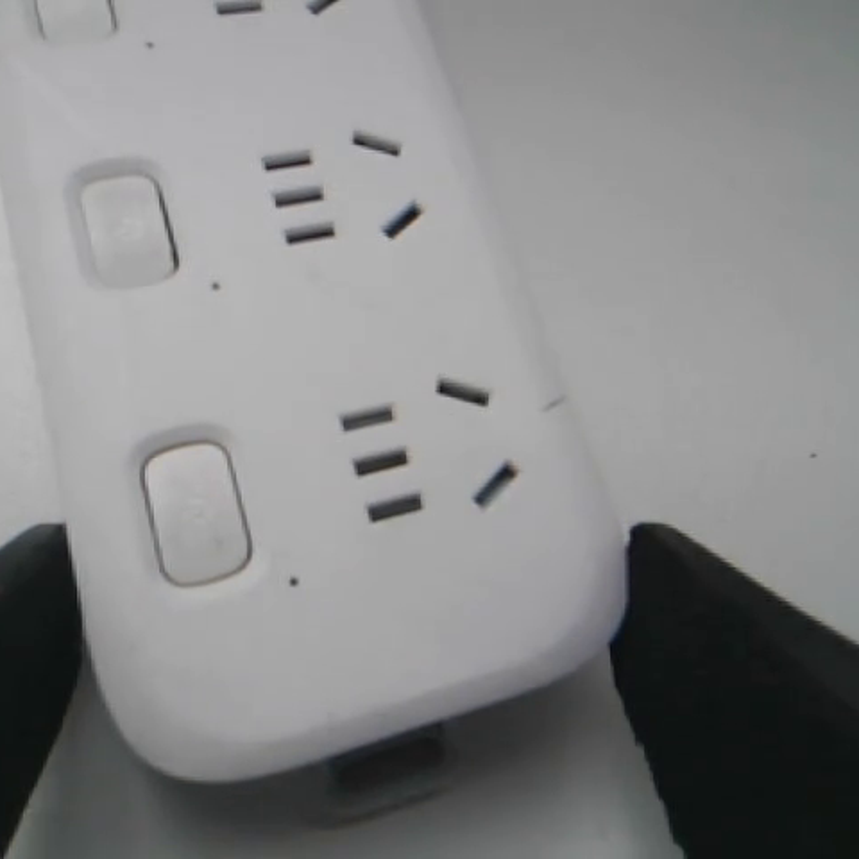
Looking through the camera, the power strip at [346, 537] is about 9.9 centimetres away.
Laterally, the switch at [192, 491] lies away from the gripper tips by 1.9 centimetres left.
The range from the camera to the switch at [192, 491] is 10.0 centimetres.
Centering the claw on the power strip at [346, 537] means moving it 0.2 centimetres left and 2.1 centimetres up.
On the wrist cam picture, the switch at [192, 491] is away from where the fingers aim, vertically, by 2.6 centimetres up.
